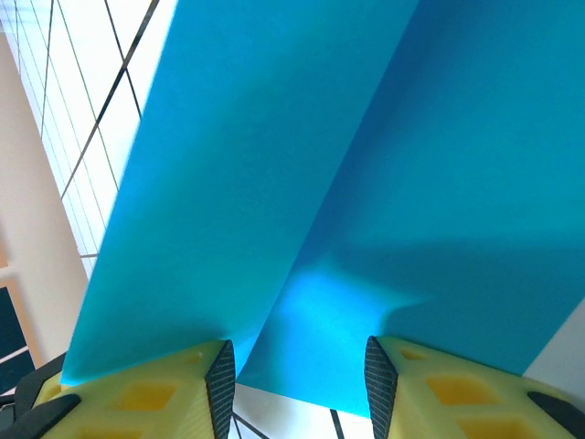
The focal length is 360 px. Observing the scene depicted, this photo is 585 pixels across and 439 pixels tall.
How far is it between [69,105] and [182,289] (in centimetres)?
33.9

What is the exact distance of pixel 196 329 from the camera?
0.09 m

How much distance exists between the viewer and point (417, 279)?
7.9cm

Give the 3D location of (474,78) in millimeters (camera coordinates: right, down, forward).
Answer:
(31, -24, 60)

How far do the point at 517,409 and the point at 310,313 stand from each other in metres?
0.06

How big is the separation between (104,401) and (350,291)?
5.9cm

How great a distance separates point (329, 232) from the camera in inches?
3.62

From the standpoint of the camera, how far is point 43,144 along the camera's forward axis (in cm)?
61.5

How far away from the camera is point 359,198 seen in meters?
0.08

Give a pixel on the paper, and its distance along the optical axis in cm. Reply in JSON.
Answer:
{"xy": [274, 183], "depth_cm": 7.5}

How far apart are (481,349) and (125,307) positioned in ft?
0.24

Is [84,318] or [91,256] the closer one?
[84,318]

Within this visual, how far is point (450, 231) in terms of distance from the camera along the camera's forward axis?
0.07 meters

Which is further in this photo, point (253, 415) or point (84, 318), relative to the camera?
point (253, 415)

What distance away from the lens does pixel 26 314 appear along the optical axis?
1.940ft

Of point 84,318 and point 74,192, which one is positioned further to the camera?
point 74,192

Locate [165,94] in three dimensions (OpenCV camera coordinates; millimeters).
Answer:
(-21, -21, 59)

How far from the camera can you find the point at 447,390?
0.229 feet
